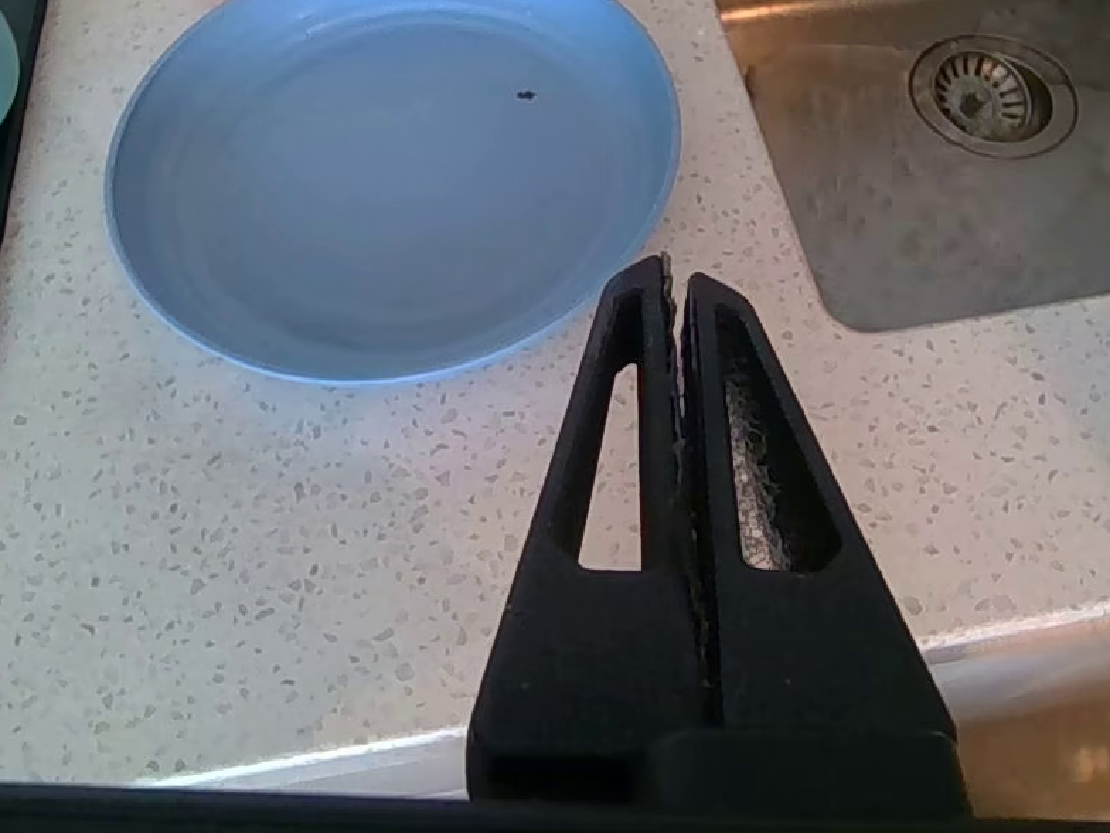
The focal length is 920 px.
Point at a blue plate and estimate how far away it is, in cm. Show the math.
Pixel: (395, 150)
Edges: (108, 183), (679, 141)
Size in the image = √((679 - 108)² + (183 - 141)²) = 573 px
Real size ≈ 19.9 cm
Distance from the camera = focal length · real size / size in the image = 920 · 19.9 / 573 = 32.0 cm
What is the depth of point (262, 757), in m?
0.251
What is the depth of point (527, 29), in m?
0.368
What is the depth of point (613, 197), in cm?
32.9
